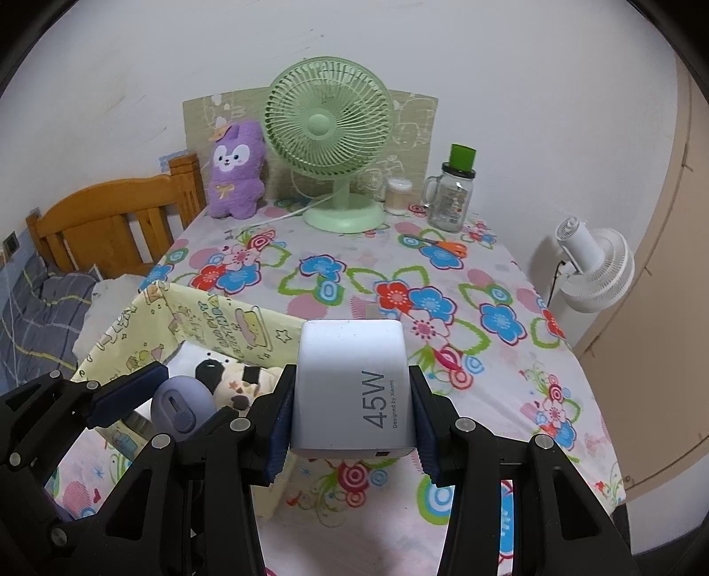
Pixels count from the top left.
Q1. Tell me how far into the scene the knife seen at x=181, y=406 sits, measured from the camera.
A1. Approximately 4.3 inches

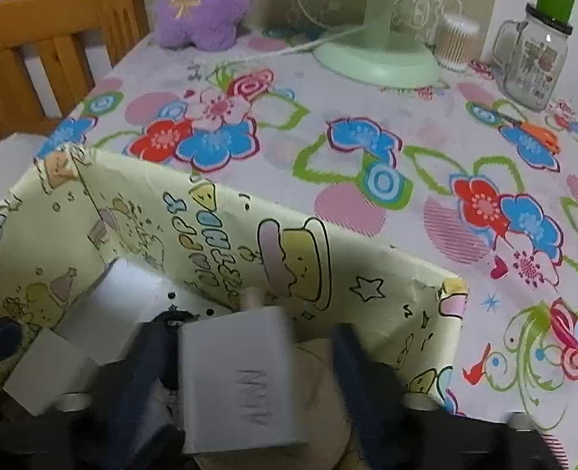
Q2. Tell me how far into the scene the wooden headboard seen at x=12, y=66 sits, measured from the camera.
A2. Approximately 20.2 inches

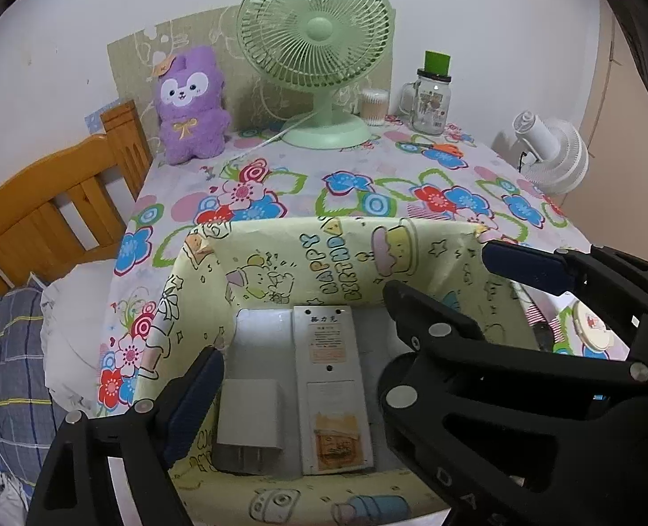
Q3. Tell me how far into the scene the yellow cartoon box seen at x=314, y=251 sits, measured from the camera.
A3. Approximately 6.7 inches

